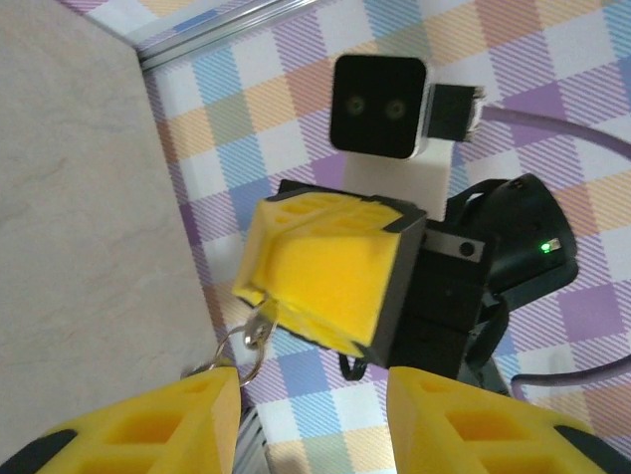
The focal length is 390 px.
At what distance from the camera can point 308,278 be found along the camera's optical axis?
101mm

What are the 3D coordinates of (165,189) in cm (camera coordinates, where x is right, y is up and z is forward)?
(-26.9, 8.5, 69.8)

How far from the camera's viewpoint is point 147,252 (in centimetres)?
59.8

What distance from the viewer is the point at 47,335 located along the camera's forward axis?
39.9 centimetres

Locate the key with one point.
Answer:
(257, 329)

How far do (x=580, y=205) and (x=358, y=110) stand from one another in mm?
649

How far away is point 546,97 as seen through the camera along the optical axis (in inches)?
26.04

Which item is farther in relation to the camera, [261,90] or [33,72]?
[261,90]

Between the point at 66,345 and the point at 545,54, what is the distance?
82.0 cm

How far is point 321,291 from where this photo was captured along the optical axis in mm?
103

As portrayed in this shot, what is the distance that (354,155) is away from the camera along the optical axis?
0.182 metres

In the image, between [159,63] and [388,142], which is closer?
[388,142]

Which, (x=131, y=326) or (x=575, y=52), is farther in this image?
(x=575, y=52)

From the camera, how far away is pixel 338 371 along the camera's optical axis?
76.3 centimetres

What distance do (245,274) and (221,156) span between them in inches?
28.03

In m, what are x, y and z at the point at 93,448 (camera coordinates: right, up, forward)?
(-0.034, -0.032, 0.058)

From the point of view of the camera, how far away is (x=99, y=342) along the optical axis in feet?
1.515

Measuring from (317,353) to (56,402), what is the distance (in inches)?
18.42
